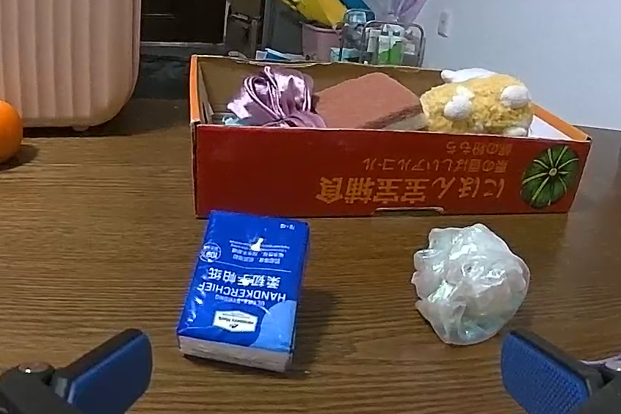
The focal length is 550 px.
[request] In the camera's frame, with x right, y down, z forward, what is the (x, y, z) position of the tissue pack in cm?
[reply] (-3.8, 4.3, 25.7)
[request] Compute the position of the plush relative to the camera in cm. Axis convention: x right, y down, z forward.
[reply] (11.9, -7.6, 41.9)
